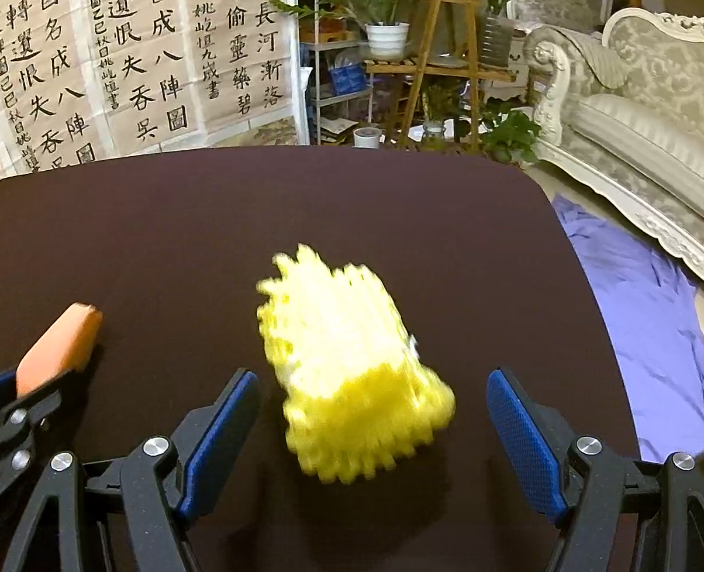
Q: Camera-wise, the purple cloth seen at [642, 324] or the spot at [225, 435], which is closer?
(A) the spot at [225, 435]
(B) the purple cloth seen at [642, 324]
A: (A) the spot at [225, 435]
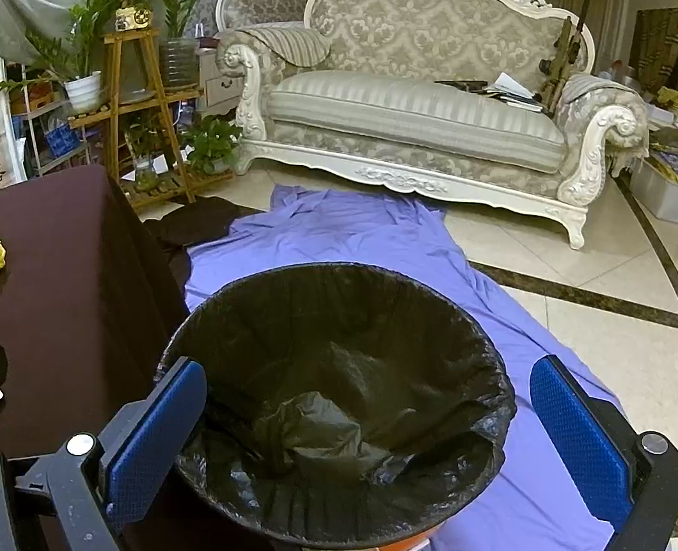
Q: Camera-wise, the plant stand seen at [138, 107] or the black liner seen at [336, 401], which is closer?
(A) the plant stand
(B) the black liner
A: (B) the black liner
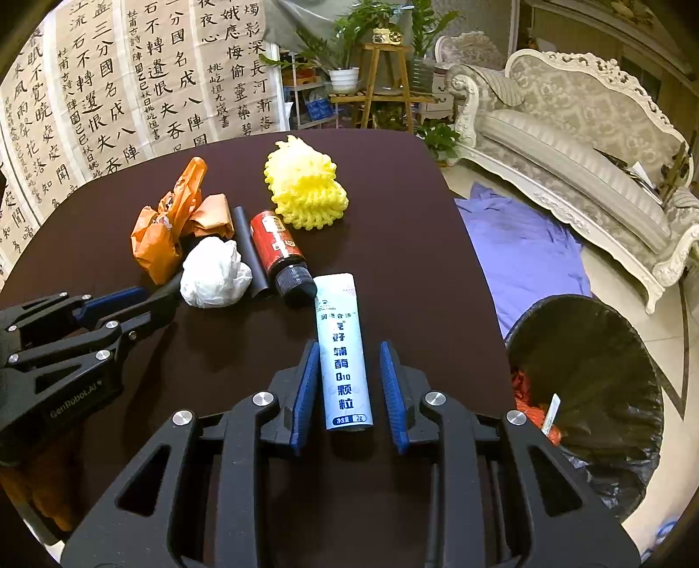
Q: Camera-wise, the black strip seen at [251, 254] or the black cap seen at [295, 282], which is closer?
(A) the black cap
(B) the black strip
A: (A) the black cap
